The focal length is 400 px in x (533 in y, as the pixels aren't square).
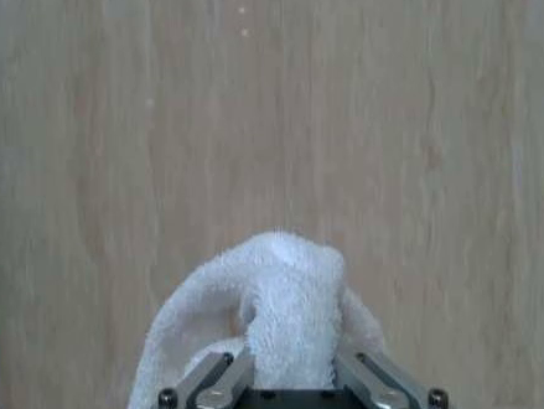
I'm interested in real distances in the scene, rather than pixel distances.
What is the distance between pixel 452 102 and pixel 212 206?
7.94 inches

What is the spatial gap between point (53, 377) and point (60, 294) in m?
0.05

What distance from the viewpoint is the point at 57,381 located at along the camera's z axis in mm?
327

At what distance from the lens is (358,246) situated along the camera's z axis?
0.33 metres

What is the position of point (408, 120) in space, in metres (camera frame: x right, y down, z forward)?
(0.109, -0.050, 0.321)

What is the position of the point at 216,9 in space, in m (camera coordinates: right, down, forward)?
(-0.043, -0.113, 0.310)

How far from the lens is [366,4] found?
0.31 metres

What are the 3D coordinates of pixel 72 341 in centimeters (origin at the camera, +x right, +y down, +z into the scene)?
(-16.4, 8.5, 32.5)

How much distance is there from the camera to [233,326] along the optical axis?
20.3 cm

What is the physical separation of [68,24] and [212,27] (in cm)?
11.1

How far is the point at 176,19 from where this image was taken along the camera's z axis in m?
0.31

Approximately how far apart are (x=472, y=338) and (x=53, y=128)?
364mm

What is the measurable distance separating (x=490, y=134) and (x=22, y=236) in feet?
1.25

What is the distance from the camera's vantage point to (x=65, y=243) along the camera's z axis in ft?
1.05

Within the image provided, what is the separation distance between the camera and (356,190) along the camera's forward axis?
1.062 ft

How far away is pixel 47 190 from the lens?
0.32m

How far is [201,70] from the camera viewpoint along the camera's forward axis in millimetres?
313

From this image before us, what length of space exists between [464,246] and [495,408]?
0.11m
